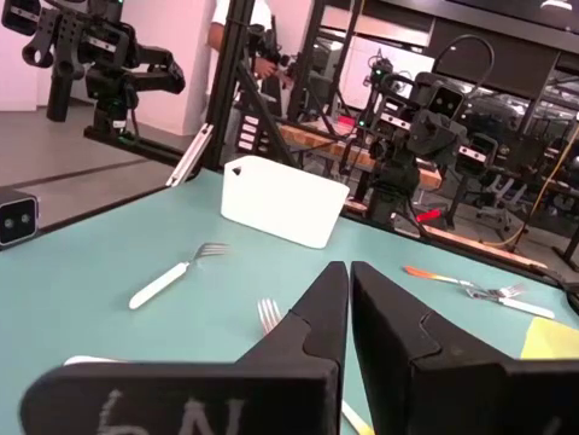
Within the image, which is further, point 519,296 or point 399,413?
point 519,296

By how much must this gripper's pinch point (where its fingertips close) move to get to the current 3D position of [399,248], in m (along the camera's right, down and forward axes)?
(0.176, 0.036, 0.574)

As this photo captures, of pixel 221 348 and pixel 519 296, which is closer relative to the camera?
pixel 221 348

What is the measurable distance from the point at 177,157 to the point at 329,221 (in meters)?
0.45

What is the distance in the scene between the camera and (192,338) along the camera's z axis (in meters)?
0.35

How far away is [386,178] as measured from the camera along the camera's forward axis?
2.395 feet

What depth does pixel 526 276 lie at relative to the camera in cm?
70.9

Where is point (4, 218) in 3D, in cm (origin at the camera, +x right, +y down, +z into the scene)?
(-27.9, 0.1, 40.4)

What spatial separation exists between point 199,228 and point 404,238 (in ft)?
1.32

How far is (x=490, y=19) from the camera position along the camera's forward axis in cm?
344.2

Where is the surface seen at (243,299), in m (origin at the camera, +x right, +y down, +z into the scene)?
(-0.048, 0.085, 0.419)

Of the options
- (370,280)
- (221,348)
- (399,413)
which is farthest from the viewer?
(221,348)

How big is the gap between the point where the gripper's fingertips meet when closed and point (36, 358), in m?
0.28

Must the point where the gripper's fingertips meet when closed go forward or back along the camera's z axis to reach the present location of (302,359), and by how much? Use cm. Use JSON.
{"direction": "back", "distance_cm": 5.0}

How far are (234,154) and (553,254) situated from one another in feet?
12.06

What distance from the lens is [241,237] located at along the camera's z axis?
563 millimetres

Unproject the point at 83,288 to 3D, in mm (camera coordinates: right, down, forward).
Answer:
(-190, 65, 378)

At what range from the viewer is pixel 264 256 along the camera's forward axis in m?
0.53

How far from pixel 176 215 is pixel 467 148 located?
443 millimetres

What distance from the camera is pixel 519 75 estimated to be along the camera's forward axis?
350.7 cm

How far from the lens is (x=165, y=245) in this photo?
1.597ft

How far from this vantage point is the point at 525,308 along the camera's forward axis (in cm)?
55.6

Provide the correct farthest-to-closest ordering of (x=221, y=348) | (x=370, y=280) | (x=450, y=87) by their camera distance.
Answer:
(x=450, y=87) > (x=221, y=348) > (x=370, y=280)

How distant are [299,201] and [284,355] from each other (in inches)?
21.29

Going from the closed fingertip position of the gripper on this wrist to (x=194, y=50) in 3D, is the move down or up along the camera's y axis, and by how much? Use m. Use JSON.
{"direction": "up", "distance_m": 1.607}

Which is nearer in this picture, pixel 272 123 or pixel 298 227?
pixel 298 227

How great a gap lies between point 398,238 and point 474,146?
22.6 cm
